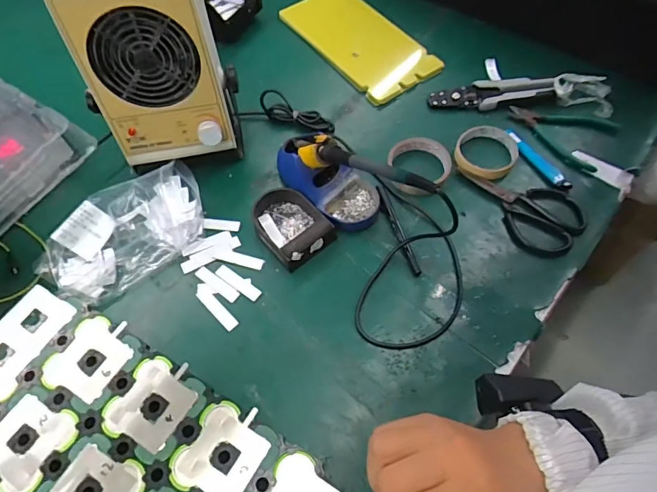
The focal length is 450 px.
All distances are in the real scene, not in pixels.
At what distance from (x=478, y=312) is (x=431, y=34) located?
485 mm

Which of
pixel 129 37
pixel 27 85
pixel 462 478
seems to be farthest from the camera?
pixel 27 85

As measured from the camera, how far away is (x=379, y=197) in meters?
0.59

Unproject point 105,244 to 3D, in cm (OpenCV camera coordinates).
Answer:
(-27.9, -0.1, 57.2)

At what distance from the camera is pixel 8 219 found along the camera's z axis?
0.49 metres

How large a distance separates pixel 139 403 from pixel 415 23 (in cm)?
71.6

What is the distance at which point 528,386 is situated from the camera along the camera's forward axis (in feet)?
1.30

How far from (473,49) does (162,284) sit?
580 millimetres

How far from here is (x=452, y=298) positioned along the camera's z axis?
528mm

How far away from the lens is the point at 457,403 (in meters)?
0.47

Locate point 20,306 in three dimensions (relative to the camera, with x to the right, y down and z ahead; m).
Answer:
(-0.270, 0.053, 0.400)

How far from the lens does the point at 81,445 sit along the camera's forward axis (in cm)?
34.2

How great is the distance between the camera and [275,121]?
67.5 centimetres

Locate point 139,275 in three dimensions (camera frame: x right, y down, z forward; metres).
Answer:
(-0.232, 0.036, 0.560)

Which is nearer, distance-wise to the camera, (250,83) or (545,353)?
(250,83)

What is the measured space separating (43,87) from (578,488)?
1049mm

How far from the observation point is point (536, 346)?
4.459 ft

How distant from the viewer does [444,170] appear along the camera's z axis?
23.97 inches

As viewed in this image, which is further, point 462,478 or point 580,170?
point 580,170

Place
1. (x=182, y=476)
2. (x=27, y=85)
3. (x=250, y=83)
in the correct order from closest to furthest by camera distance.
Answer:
(x=182, y=476)
(x=250, y=83)
(x=27, y=85)

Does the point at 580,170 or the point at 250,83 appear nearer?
the point at 580,170

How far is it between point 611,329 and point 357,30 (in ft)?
3.47

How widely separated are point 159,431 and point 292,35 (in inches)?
25.51
